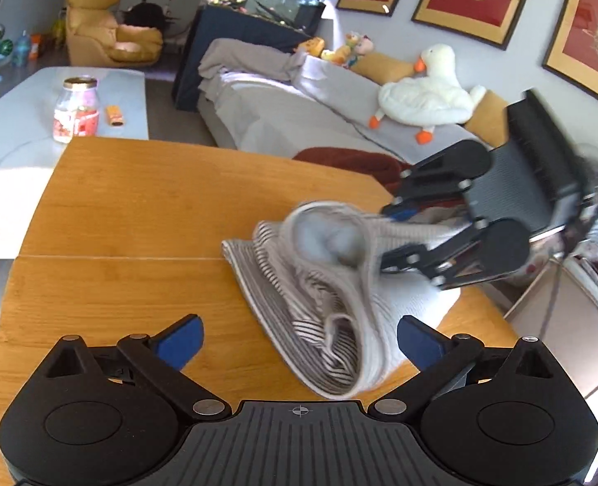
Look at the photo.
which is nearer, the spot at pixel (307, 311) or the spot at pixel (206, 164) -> The spot at pixel (307, 311)
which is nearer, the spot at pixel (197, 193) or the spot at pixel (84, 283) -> The spot at pixel (84, 283)
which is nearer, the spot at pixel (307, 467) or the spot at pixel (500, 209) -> The spot at pixel (307, 467)
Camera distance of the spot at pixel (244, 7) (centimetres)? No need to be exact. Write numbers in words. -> One hundred eighty-nine centimetres
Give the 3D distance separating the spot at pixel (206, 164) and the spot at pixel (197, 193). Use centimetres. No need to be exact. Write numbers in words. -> Nine centimetres
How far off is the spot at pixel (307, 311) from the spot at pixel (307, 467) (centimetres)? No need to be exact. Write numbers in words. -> Eighteen centimetres
